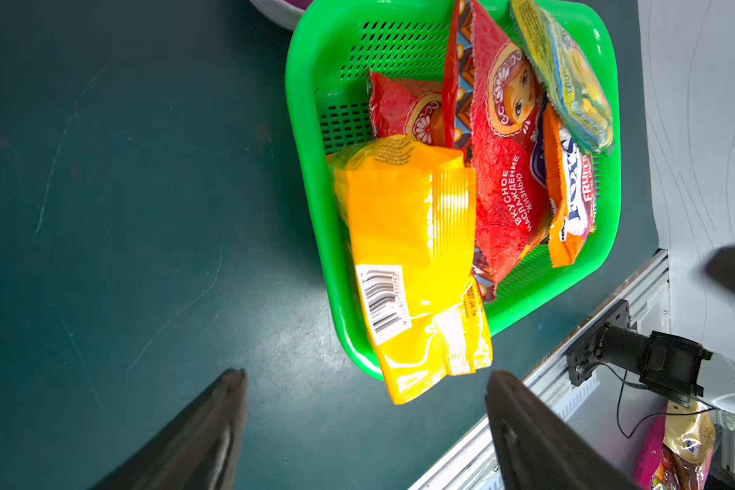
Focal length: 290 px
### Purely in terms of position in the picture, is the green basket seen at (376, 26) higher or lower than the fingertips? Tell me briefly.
In the picture, the green basket seen at (376, 26) appears higher than the fingertips.

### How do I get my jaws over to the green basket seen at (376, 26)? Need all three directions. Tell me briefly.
1cm to the right, 11cm up and 18cm forward.

